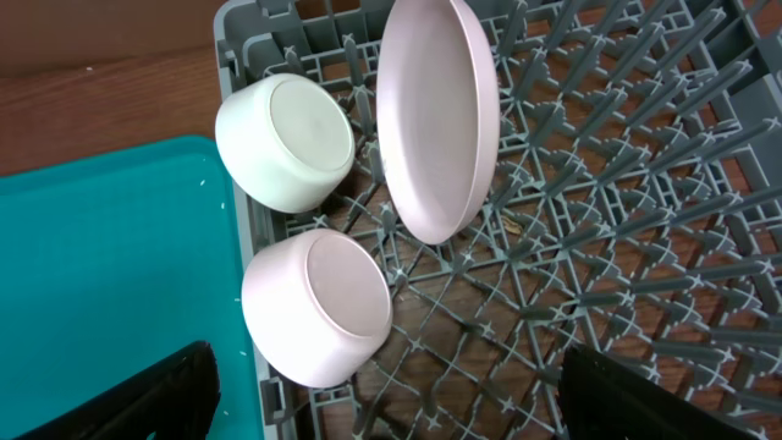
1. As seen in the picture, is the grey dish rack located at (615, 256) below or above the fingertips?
Above
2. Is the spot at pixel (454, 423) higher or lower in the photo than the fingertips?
Lower
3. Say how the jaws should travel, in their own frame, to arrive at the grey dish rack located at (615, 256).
Right: 21.3 cm; down: 11.6 cm; forward: 25.3 cm
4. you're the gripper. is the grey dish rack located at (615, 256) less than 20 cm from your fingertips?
No
